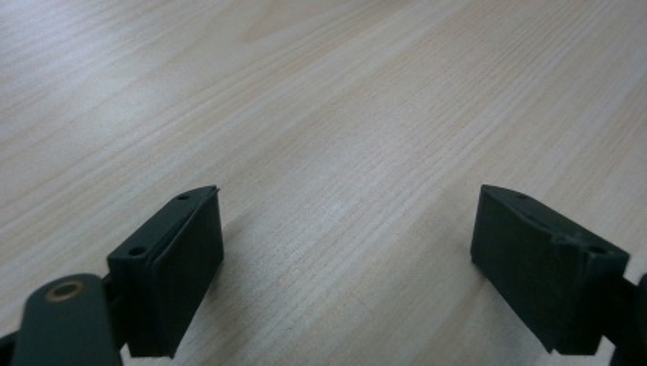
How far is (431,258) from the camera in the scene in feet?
0.344

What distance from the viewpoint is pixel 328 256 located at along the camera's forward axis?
0.343 feet

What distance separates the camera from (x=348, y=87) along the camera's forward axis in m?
0.139

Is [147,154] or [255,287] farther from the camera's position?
[147,154]

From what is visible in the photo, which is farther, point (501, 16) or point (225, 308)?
point (501, 16)

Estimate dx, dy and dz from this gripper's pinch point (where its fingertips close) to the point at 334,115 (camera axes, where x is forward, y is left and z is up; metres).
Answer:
(0.018, 0.005, 0.035)

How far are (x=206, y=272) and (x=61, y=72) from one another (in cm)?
12.3

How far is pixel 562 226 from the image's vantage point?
6.8 cm

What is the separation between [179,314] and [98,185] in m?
0.073

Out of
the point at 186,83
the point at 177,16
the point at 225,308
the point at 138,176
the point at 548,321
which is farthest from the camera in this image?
the point at 177,16

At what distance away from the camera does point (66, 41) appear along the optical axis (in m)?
0.150

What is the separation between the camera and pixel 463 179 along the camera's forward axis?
119mm

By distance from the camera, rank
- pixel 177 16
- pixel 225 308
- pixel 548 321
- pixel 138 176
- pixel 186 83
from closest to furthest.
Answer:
pixel 548 321 < pixel 225 308 < pixel 138 176 < pixel 186 83 < pixel 177 16

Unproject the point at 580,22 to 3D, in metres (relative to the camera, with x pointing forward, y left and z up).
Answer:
(0.163, -0.127, 0.080)

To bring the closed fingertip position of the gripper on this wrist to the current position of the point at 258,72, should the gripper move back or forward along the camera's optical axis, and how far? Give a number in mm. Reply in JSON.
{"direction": "forward", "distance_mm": 29}

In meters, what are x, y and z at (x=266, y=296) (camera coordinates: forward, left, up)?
(0.099, 0.017, -0.034)

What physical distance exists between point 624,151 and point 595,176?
1.9cm

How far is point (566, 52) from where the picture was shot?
15.2 cm

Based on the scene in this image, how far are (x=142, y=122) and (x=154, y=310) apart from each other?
0.298 ft

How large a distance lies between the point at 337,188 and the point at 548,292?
0.067m

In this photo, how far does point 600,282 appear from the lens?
60 mm

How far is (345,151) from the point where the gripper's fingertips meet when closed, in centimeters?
2.2

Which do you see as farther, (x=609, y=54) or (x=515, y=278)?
(x=609, y=54)

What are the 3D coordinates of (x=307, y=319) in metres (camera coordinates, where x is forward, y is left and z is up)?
(0.096, 0.005, -0.039)

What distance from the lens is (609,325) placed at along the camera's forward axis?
0.203 feet

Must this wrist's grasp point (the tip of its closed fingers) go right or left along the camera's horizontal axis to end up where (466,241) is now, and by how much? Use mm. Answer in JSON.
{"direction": "right", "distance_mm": 37}
